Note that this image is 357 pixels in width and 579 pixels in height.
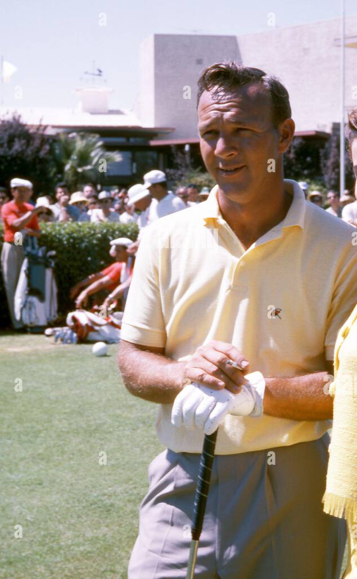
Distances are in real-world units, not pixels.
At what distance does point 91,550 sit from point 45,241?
895 centimetres

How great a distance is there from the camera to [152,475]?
2585 millimetres

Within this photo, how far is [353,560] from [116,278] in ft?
34.3

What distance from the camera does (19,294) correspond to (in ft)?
40.9

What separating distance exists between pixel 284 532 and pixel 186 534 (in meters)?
0.26

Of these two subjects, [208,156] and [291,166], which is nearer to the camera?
[208,156]

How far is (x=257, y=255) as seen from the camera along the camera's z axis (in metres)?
2.42

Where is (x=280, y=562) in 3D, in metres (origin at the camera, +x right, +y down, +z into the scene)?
(0.27, 0.72, 2.37)

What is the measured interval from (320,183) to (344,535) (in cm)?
3730

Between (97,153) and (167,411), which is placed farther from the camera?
(97,153)

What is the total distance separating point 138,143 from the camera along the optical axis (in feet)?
148

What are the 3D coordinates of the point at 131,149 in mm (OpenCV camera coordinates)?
(-2392, -7090, 44947)

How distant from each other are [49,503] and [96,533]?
0.59m

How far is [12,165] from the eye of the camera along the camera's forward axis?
34765mm

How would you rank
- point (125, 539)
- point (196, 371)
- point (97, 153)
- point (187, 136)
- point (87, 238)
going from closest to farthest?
1. point (196, 371)
2. point (125, 539)
3. point (87, 238)
4. point (97, 153)
5. point (187, 136)

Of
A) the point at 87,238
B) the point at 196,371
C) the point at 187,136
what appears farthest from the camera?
the point at 187,136

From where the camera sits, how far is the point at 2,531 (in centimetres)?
505

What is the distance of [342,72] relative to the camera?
110ft

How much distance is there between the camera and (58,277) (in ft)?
44.8

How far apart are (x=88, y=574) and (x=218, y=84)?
2879 millimetres

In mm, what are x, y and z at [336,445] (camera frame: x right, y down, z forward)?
(363, 358, 2054)

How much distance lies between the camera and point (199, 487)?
7.33 feet

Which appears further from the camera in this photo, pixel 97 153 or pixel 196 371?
pixel 97 153
